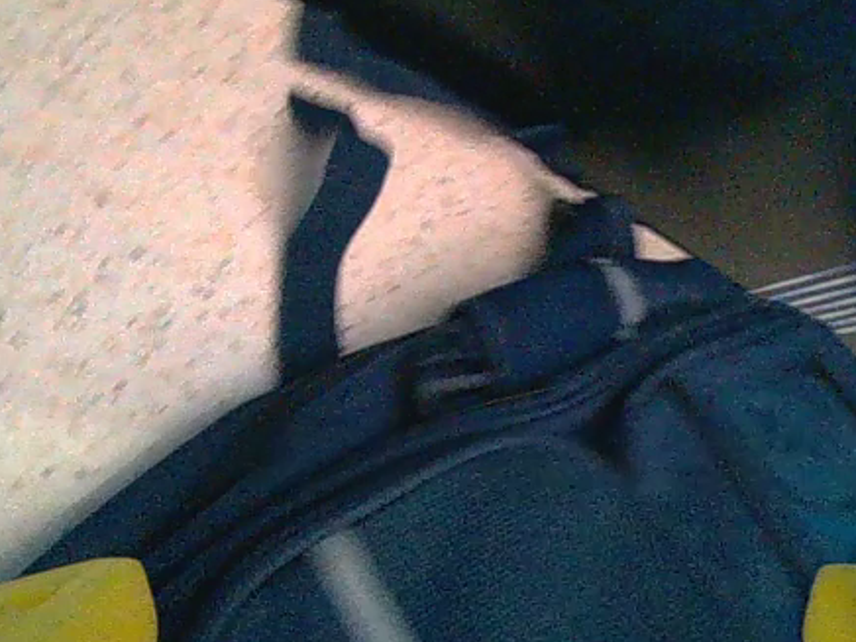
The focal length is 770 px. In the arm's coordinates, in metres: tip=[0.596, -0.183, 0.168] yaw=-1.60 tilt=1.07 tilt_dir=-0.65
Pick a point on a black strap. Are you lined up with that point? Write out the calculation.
Black strap: pixel (321, 234)
Spot straight below the gripper: (47, 584)
Gap right in the image ≈ 0.072 m
Gap up in the image ≈ 0.120 m
Image right, in the arm's axes = (cos(yaw), sin(yaw)) = (cos(-1.60), sin(-1.60)) = (-0.029, -1.000)
Image up, in the arm's axes = (-sin(yaw), cos(yaw)) = (1.000, -0.029)
Move = gap right * image right + gap up * image up = 0.072 * (-0.029, -1.000) + 0.120 * (1.000, -0.029) = (0.118, -0.075) m
Goal = tip + move = (0.596, -0.183) + (0.118, -0.075) = (0.714, -0.258) m
Length of the move = sqrt(0.118^2 + (-0.075)^2) = 0.140 m
Lined up (within 0.02 m)? 0.140 >= 0.02, so no
